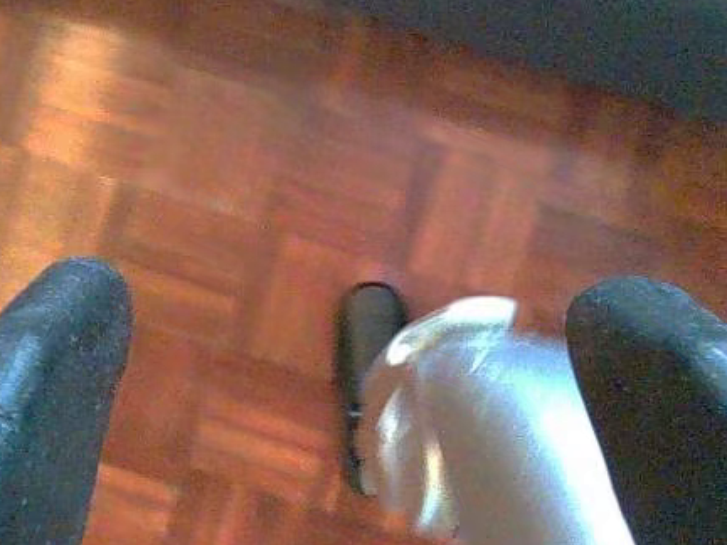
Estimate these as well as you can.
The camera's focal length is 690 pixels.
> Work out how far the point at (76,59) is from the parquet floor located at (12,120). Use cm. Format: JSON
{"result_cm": 9.2}
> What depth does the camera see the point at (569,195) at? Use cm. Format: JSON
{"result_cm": 68.2}
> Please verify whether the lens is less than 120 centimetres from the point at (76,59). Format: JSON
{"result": true}
